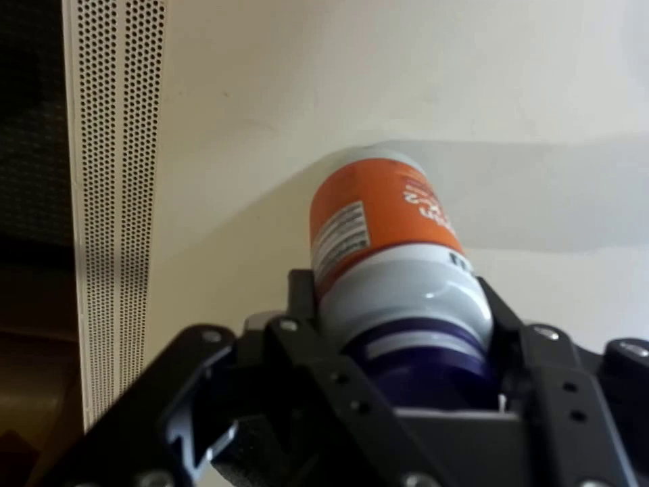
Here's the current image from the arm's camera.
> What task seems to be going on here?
A gripper seems to be grasping a bottle, perhaps to pick it up or put it down.
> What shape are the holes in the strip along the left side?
The holes are small and round.
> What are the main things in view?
A bottle, a black gripper, a pale surface and a perforated strip
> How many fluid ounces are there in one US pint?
16 fluid ounces
> Depth of the orange label at pixel x=395, y=203 from the viewer? No need to be exact.
163 millimetres, roughly.
> Quick check: how far is the orange label at pixel x=395, y=203 from the dark purple lid at pixel x=435, y=368? No need to be exact.
Best guess: 62 millimetres.
